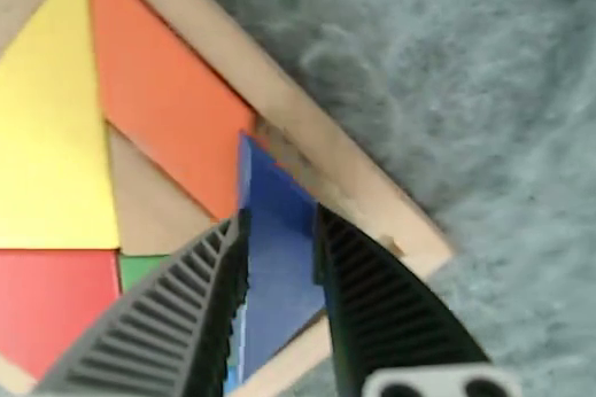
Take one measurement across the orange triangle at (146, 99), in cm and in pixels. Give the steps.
Real size ≈ 2.5 cm
Edge pixels: (116, 130), (192, 52)
Apparent size = √((192 - 116)² + (130 - 52)²) = 109 px
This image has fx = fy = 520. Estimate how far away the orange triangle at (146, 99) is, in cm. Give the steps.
Distance = focal length · real size / apparent size = 520 · 2.5 / 109 = 11.9 cm
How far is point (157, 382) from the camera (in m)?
0.077
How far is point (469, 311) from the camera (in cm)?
14.7
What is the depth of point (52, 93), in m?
0.116
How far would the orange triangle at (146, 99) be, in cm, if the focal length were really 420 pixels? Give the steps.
Distance = focal length · real size / apparent size = 420 · 2.5 / 109 = 9.6 cm
